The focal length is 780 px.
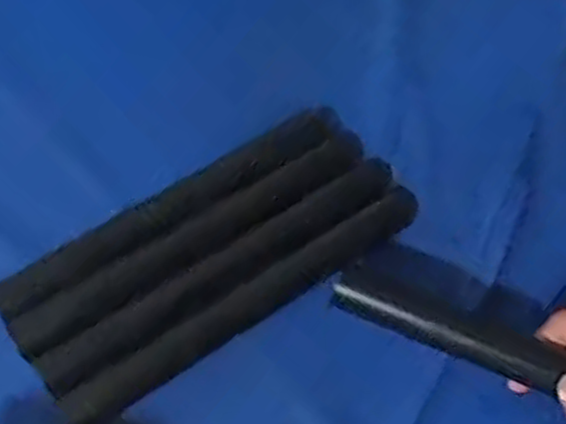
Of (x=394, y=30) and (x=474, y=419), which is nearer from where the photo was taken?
(x=474, y=419)

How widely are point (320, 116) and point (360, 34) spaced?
10.9 cm

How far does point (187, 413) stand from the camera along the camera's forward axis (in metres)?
0.41

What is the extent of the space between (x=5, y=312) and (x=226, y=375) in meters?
0.12

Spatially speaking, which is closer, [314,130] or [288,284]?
[288,284]

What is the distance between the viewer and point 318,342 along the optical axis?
427mm

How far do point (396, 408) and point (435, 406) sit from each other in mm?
21

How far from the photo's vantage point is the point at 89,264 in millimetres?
441

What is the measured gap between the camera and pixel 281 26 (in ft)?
1.93

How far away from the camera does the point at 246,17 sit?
0.60m

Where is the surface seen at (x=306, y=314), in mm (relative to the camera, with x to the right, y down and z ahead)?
(13, 57, 432)

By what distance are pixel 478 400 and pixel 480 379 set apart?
11mm

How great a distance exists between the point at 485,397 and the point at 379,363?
0.06 m

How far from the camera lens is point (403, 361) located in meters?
0.42

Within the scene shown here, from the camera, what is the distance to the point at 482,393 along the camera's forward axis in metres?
0.41

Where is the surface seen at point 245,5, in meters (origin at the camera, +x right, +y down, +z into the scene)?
(-0.028, -0.158, 0.594)

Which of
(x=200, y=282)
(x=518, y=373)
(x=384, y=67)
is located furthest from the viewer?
(x=384, y=67)

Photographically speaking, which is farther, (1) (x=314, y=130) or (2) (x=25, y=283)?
(1) (x=314, y=130)

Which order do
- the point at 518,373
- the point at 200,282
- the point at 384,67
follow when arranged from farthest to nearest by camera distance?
the point at 384,67, the point at 200,282, the point at 518,373

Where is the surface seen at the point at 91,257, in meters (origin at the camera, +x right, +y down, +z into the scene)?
(-0.109, 0.026, 0.442)

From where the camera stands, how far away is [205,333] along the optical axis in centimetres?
42.4

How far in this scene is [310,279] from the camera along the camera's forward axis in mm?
434

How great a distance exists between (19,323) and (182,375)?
93 mm
